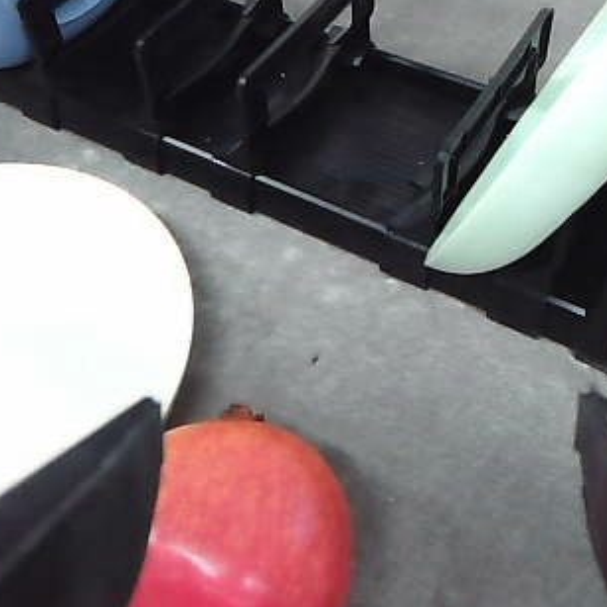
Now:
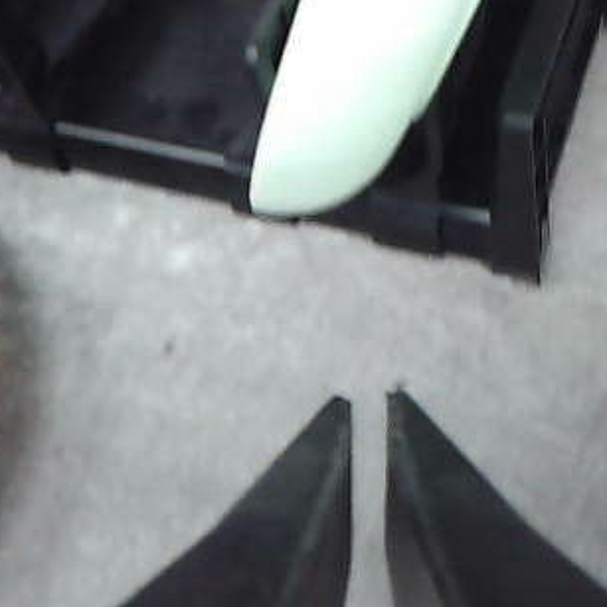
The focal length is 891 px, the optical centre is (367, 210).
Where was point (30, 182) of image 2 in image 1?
[222, 214]
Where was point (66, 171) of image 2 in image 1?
[251, 211]
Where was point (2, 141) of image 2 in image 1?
[208, 179]
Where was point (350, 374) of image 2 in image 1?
[454, 407]
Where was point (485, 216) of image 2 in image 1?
[581, 312]
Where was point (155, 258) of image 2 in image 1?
[312, 290]
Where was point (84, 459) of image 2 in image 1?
hidden
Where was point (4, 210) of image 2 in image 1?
[198, 230]
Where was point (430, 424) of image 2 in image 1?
on the gripper
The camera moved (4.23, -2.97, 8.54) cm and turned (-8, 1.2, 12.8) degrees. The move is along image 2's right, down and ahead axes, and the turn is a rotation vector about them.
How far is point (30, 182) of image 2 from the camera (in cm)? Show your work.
Match in image 1: (222, 214)
Lens distortion: small
Corrected for the turn = (222, 214) rotated by (8, -1.2, -12.8) degrees = (192, 124)
Parallax in x = 192 − 30 = 162 px
Pixels from centre = 192 − 367 = -175 px
Depth = (focal length × move right − pixels from centre × move ahead) ÷ parallax = (891 × 4.23 − (-175) × 8.54) ÷ 162 = (3768.93 − (-1494.5)) ÷ 162 = 5263.43 ÷ 162 = 32.5 cm
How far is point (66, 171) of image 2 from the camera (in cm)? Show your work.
Match in image 1: (251, 211)
Lens distortion: small
Corrected for the turn = (251, 211) rotated by (8, -1.2, -12.8) degrees = (220, 115)
Parallax in x = 220 − 66 = 154 px
Pixels from centre = 220 − 367 = -147 px
Depth = (focal length × move right − pixels from centre × move ahead) ÷ parallax = (891 × 4.23 − (-147) × 8.54) ÷ 154 = (3768.93 − (-1255.38)) ÷ 154 = 5024.31 ÷ 154 = 32.6 cm
